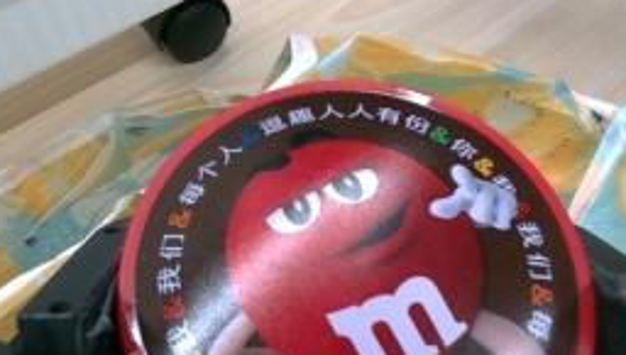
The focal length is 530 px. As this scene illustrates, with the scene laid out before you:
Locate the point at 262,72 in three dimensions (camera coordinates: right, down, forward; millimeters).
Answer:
(-24, -50, 257)

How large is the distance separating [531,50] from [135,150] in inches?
7.95

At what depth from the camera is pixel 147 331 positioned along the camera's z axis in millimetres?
65

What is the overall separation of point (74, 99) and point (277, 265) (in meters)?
0.20

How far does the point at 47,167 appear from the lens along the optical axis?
0.19 meters

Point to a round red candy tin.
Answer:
(350, 292)

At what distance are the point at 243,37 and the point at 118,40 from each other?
0.203 feet

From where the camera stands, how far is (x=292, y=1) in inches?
11.45

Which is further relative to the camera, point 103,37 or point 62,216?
point 103,37

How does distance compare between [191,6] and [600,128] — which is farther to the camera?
[191,6]

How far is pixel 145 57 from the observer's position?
10.17 inches

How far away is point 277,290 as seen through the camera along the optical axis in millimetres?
68

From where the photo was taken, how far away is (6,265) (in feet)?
0.56

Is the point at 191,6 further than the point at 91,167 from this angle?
Yes

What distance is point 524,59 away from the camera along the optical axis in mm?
273

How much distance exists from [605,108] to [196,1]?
16.9 cm

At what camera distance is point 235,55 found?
263 mm

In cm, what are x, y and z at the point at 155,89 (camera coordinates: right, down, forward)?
(-7.4, -4.1, 24.7)
